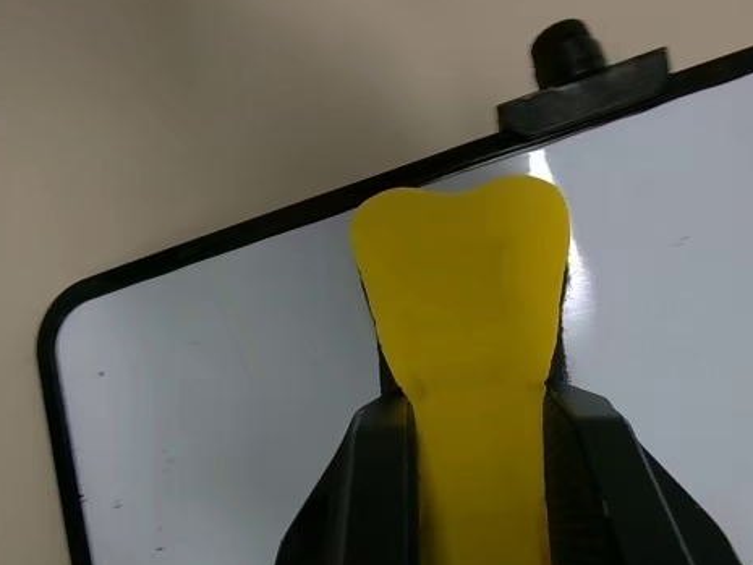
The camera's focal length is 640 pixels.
the bright yellow foam eraser distance to camera: 3.8 inches
lens-to-black side knob distance: 4.5 inches
the black side knob width: 0.4 inches
